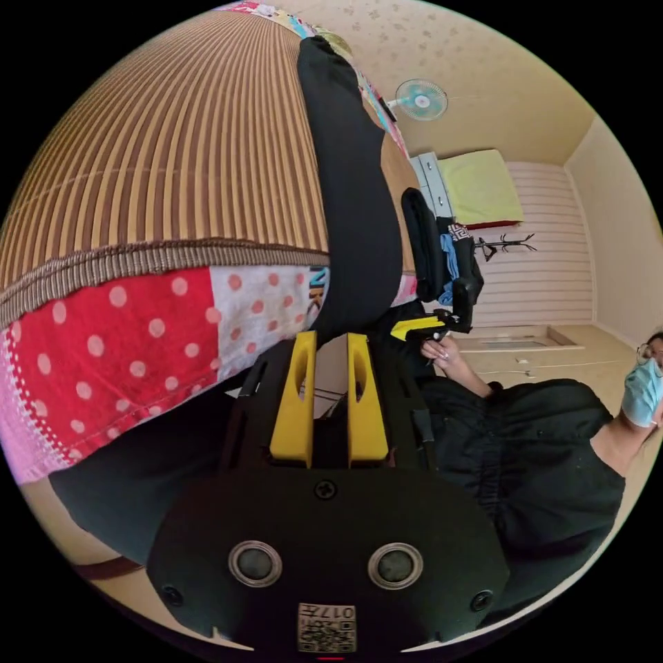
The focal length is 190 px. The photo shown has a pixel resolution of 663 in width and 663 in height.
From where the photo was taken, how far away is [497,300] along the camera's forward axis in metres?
1.93

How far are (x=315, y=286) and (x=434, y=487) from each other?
158 mm

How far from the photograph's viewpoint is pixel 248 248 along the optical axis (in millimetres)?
102

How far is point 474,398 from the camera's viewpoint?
0.36 m

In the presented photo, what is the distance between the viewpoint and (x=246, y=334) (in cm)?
12.2

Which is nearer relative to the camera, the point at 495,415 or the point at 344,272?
the point at 344,272

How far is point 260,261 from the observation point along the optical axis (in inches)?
4.35

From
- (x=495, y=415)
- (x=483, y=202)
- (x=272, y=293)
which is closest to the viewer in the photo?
(x=272, y=293)

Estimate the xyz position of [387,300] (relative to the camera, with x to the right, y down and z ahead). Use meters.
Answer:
(0.085, -0.060, 0.304)

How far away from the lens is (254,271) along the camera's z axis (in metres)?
0.11

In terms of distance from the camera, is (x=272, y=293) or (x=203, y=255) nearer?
(x=203, y=255)

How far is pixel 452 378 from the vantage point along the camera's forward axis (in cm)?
43.3

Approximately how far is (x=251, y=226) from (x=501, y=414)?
0.51 meters

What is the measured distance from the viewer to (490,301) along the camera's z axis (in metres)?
1.99

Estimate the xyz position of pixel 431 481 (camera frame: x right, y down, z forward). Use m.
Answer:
(0.030, 0.045, 0.046)

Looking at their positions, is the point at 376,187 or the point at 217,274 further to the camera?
the point at 376,187

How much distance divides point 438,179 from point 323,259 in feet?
7.82

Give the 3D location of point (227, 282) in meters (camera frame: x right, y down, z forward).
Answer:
(-0.058, -0.030, 0.094)

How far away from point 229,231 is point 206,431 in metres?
0.14

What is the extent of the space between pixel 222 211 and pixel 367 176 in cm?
27.1

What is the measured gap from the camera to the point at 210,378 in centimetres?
11.1

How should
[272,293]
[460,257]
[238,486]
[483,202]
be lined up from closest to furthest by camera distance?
[238,486] < [272,293] < [460,257] < [483,202]

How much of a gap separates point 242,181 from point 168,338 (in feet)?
0.34
